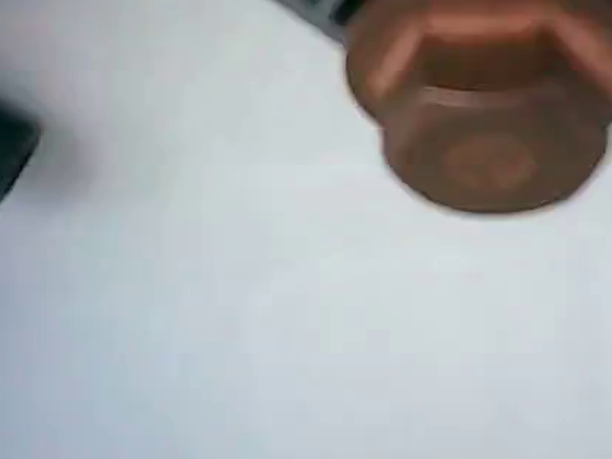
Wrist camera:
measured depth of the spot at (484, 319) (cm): 24.9
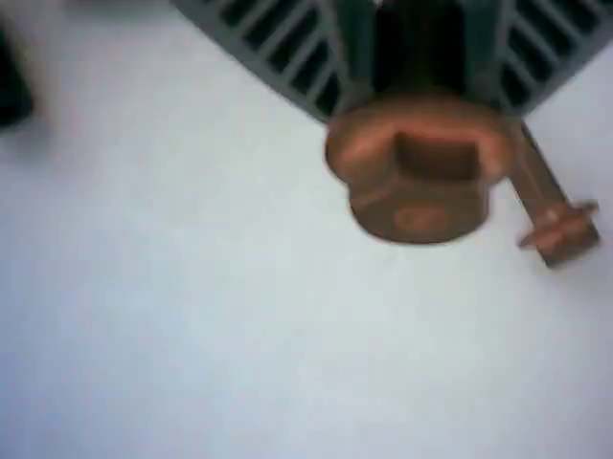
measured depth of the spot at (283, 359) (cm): 23.7
